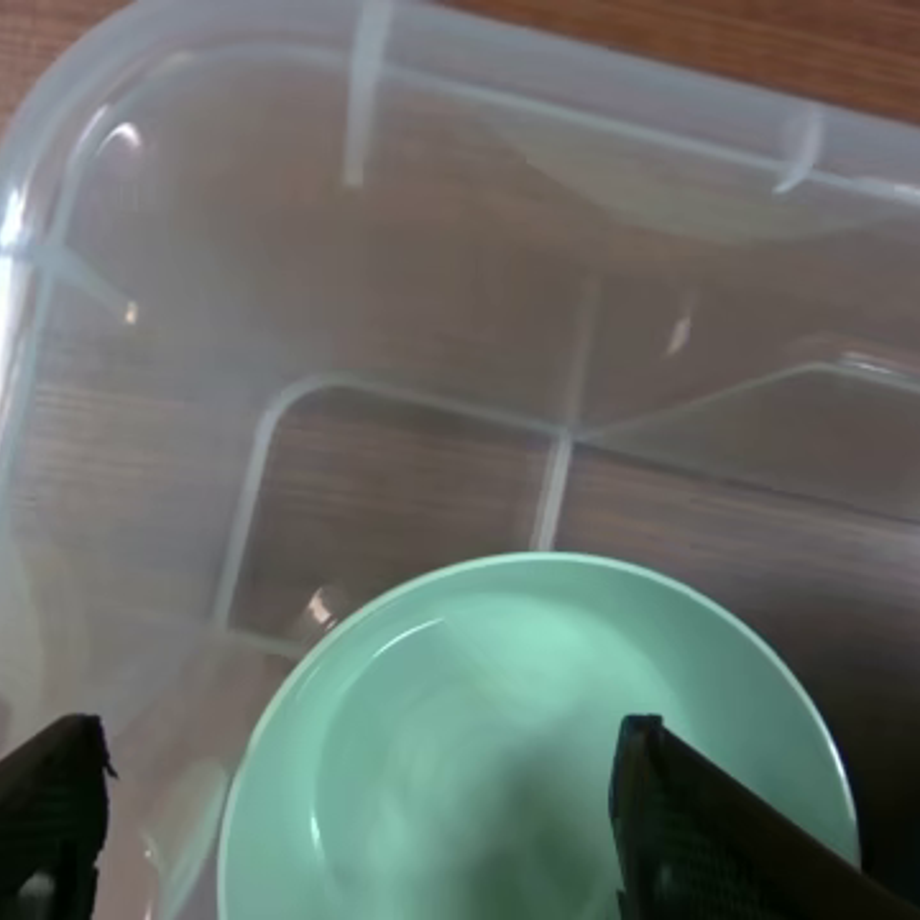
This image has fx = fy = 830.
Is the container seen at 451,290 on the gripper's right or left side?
right

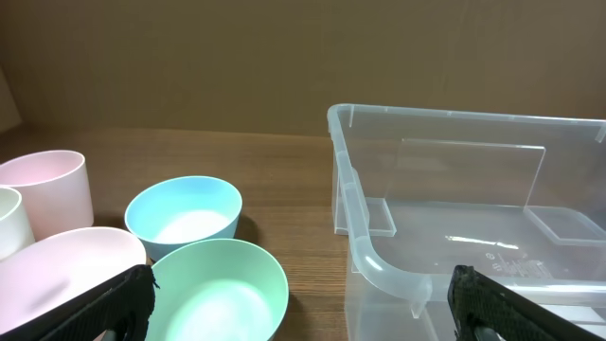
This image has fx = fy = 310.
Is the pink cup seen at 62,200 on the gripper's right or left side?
left

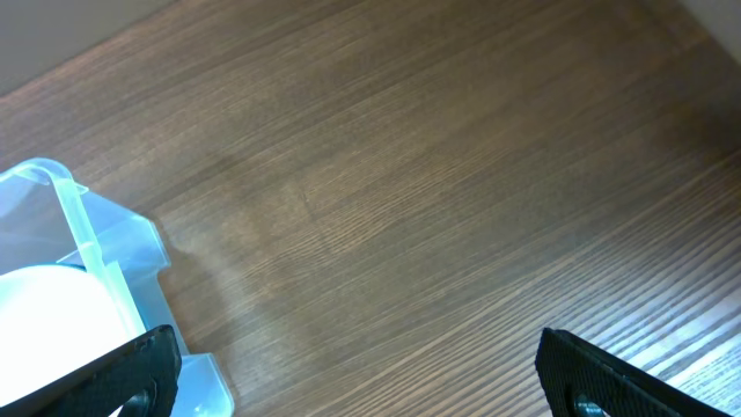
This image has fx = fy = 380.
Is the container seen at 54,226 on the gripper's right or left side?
left

